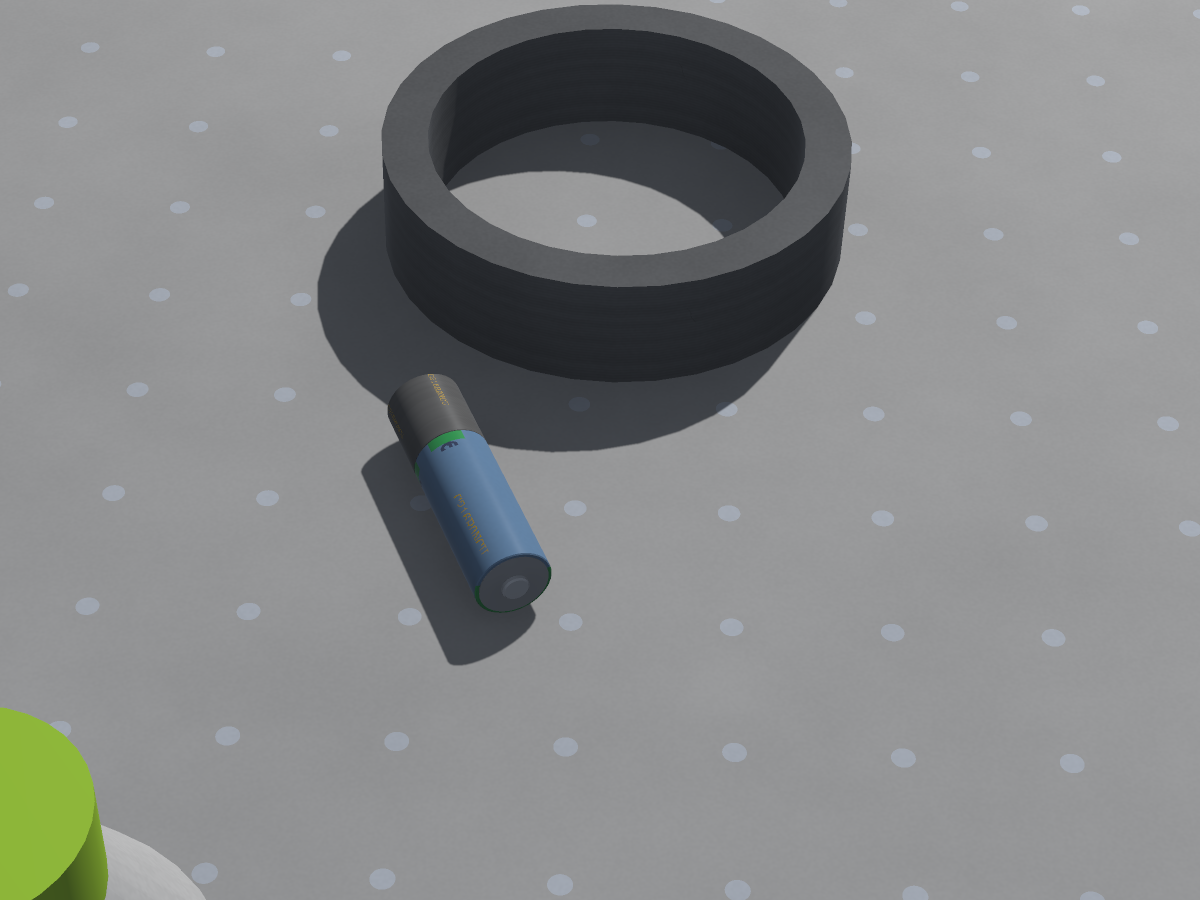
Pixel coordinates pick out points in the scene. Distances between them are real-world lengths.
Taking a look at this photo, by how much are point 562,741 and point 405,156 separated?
0.135 meters

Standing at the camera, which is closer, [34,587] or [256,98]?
[34,587]

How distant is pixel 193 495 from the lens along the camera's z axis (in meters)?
0.458

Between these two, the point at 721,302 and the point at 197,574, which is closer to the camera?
the point at 197,574

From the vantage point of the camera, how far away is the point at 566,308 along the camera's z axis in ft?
1.548

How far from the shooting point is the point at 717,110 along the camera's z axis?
1.753ft

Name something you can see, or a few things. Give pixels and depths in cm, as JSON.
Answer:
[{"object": "battery", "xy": [469, 494], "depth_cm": 44.0}]

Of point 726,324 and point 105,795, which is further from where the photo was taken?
point 726,324

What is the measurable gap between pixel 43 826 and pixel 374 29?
33.6 cm

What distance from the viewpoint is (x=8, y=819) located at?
0.859ft

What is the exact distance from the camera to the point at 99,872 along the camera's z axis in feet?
0.876

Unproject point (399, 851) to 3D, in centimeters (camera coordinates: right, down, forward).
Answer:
(-3.2, 6.5, 40.1)

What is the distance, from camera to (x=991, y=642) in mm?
437

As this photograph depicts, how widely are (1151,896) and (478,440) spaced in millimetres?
143

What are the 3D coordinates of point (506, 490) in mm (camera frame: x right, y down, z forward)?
(-17, 7, 443)

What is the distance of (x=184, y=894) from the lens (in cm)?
29.2

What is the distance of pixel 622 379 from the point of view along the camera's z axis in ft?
1.585

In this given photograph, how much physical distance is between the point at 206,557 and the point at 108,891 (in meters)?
0.176
